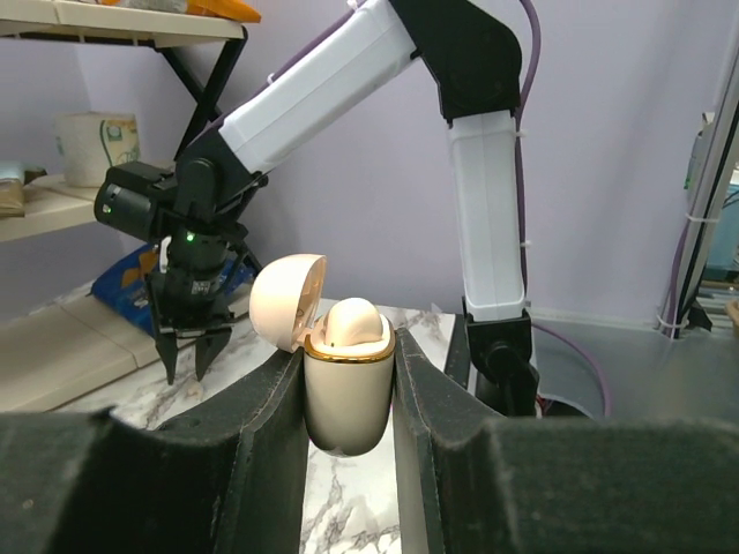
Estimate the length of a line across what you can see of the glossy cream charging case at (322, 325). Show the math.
Actual size ≈ 5.1 cm
Endpoints: (287, 257), (380, 438)
Apparent size = √((380 − 287)² + (438 − 257)²) = 203 px
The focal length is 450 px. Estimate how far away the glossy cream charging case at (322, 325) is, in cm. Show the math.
Distance = focal length × actual size ÷ apparent size = 450 × 5.1 ÷ 203 = 11.3 cm
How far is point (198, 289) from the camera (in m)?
0.477
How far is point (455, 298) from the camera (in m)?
0.801
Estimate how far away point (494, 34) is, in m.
0.333
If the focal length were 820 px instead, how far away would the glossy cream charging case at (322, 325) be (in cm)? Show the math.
Distance = focal length × actual size ÷ apparent size = 820 × 5.1 ÷ 203 = 20.6 cm
